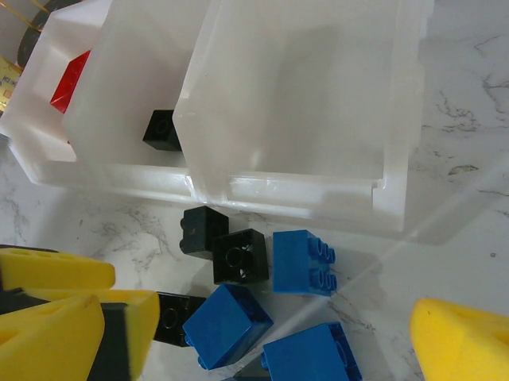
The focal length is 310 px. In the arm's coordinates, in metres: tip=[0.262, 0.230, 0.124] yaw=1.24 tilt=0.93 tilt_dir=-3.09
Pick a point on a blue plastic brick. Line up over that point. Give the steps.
Blue plastic brick: pixel (231, 321)
Where the gripper would land: (332, 320)
Gap right in the picture ≈ -0.056 m
Gap up in the picture ≈ 0.000 m
Picture right, in the arm's axes = (cos(yaw), sin(yaw)) = (cos(1.24), sin(1.24)) = (0.325, 0.946)
Picture up, in the arm's axes = (-sin(yaw), cos(yaw)) = (-0.946, 0.325)
Move = gap right × picture right + gap up × picture up = -0.056 × (0.325, 0.946) + 0.000 × (-0.946, 0.325) = (-0.018, -0.053) m
Goal = tip + move = (0.262, 0.230) + (-0.018, -0.053) = (0.244, 0.177) m
Length of the move = √((-0.018)² + (-0.053)²) = 0.056 m
Lined up already (within 0.02 m)? 0.056 ≥ 0.02, so no
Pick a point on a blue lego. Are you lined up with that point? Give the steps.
Blue lego: pixel (316, 353)
Where the gripper would land: (332, 320)
Gap right in the picture ≈ -0.006 m
Gap up in the picture ≈ -0.016 m
Picture right, in the arm's axes = (cos(yaw), sin(yaw)) = (cos(1.24), sin(1.24)) = (0.325, 0.946)
Picture up, in the arm's axes = (-sin(yaw), cos(yaw)) = (-0.946, 0.325)
Move = gap right × picture right + gap up × picture up = -0.006 × (0.325, 0.946) + (-0.016) × (-0.946, 0.325) = (0.013, -0.011) m
Goal = tip + move = (0.262, 0.230) + (0.013, -0.011) = (0.275, 0.219) m
Length of the move = √(0.013² + (-0.011)²) = 0.017 m
Lined up (within 0.02 m)? 0.017 < 0.02, so yes
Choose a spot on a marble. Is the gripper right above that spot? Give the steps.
Marble: pixel (449, 254)
Where the gripper would land: (332, 320)
Gap right in the picture ≈ 0.064 m
Gap up in the picture ≈ 0.033 m
Picture right, in the arm's axes = (cos(yaw), sin(yaw)) = (cos(1.24), sin(1.24)) = (0.325, 0.946)
Picture up, in the arm's axes = (-sin(yaw), cos(yaw)) = (-0.946, 0.325)
Move = gap right × picture right + gap up × picture up = 0.064 × (0.325, 0.946) + 0.033 × (-0.946, 0.325) = (-0.010, 0.071) m
Goal = tip + move = (0.262, 0.230) + (-0.010, 0.071) = (0.252, 0.301) m
Length of the move = √((-0.010)² + 0.071²) = 0.072 m
Lined up (within 0.02 m)? 0.072 ≥ 0.02, so no
